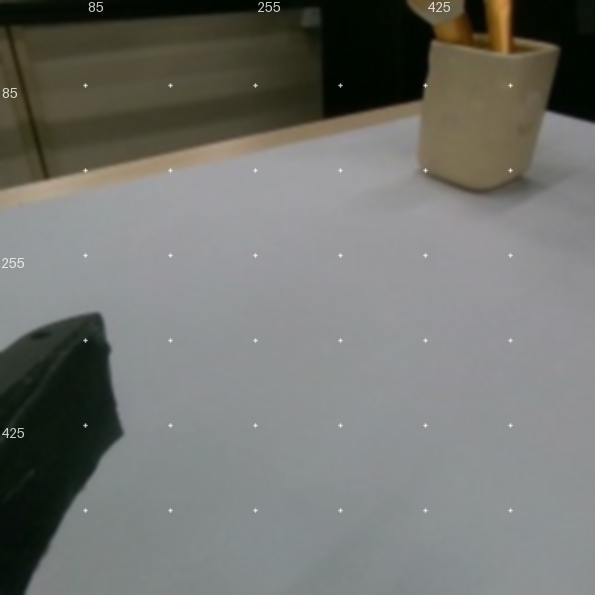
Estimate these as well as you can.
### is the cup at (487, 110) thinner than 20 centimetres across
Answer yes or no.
Yes.

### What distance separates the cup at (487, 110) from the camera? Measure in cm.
Approx. 40.6 centimetres.

